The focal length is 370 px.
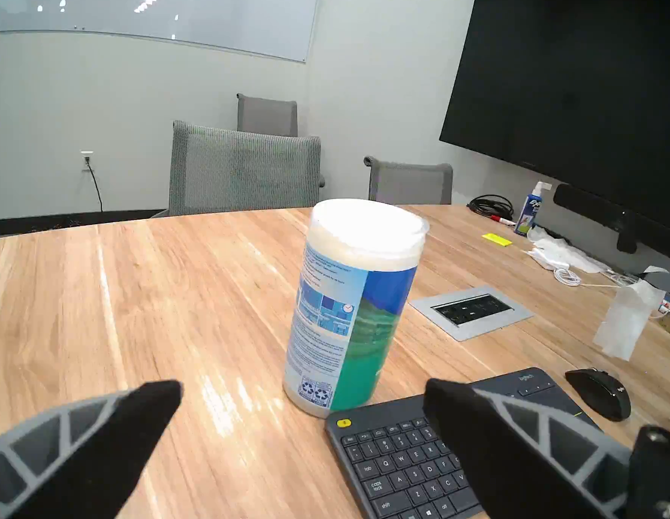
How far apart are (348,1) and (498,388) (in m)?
2.469

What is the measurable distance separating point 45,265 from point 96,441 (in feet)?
2.042

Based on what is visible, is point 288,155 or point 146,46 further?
point 146,46

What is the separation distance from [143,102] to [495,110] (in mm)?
1979

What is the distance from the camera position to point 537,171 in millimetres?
1289

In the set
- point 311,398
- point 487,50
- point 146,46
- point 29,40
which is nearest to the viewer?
point 311,398

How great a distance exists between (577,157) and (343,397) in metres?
1.227

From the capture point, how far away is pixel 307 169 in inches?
45.76

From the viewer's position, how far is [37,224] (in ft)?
6.708

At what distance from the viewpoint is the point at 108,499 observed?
0.213 ft

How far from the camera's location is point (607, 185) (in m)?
1.098

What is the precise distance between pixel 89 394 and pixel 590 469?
0.420 m

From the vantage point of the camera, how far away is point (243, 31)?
7.509ft

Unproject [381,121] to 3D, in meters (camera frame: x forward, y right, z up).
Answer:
(2.068, 0.269, 0.768)

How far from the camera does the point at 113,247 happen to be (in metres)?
0.623

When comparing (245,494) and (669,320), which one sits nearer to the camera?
(245,494)

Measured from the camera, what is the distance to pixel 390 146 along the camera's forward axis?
2028mm

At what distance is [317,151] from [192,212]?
0.431 metres

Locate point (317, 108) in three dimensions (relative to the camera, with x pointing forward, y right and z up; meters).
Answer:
(2.556, -0.112, 1.052)

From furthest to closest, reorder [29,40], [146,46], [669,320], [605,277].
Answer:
[146,46] > [29,40] > [605,277] > [669,320]

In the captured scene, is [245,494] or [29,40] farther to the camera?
[29,40]

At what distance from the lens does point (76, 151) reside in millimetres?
2032

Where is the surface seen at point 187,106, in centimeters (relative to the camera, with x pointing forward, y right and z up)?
(229.4, -93.7, 100.2)
